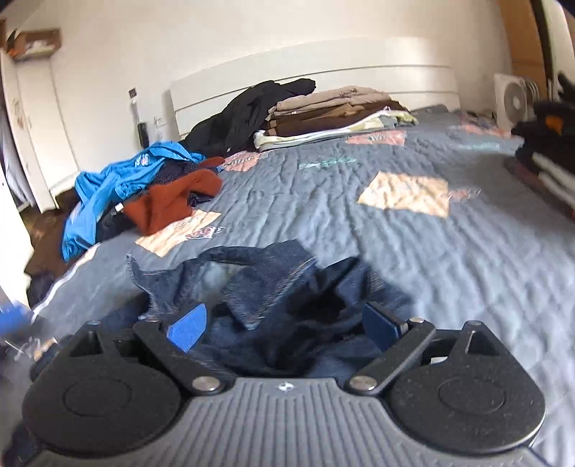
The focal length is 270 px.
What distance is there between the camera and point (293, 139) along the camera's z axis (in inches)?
39.48

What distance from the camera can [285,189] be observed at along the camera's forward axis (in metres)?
0.65

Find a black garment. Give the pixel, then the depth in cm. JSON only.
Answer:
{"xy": [248, 108], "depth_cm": 99.6}

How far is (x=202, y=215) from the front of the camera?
0.62m

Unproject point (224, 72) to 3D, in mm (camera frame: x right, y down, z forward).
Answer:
(-333, -934, 1227)

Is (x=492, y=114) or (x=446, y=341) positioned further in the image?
(x=492, y=114)

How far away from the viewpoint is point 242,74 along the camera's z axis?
123.0 centimetres

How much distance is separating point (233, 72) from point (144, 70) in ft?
2.13

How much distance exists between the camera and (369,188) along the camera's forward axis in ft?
1.81

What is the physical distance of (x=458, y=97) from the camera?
114.2 cm

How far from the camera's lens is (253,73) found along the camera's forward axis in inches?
48.14

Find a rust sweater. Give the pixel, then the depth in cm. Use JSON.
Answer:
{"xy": [173, 201], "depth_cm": 61.6}

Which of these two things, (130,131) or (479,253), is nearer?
(479,253)

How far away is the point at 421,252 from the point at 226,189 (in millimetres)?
565

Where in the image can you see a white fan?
(514,97)

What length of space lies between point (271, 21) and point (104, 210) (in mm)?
1293

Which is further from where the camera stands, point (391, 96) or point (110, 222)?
point (391, 96)

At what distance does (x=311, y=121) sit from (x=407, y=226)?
0.74m

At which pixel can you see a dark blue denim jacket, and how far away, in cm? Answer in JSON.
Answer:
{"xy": [266, 273], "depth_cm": 28.8}

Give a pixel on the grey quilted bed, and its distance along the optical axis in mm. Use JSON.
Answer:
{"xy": [395, 230], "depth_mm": 401}

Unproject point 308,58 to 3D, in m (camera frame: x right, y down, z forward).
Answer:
(0.122, -0.970, 1.163)

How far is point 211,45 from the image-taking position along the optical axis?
120.1 cm
